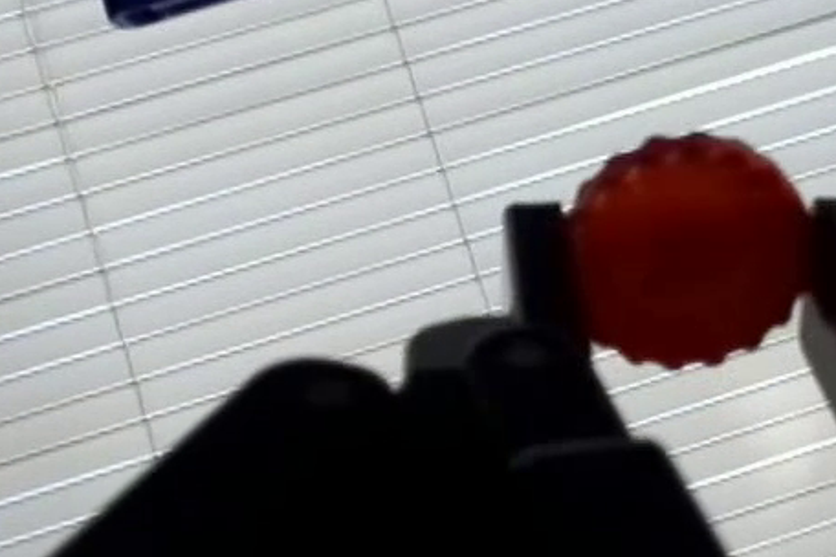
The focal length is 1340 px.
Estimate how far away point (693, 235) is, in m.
0.151
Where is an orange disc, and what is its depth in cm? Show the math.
Pixel: (686, 222)
Edges: (574, 251), (805, 251)
Size in the image = 805 - 574 = 231 px
True size: about 2.7 cm
Depth = focal length * true size / size in the image = 1340 * 2.7 / 231 = 15.7 cm
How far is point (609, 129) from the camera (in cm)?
75.2
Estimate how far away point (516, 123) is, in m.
0.749
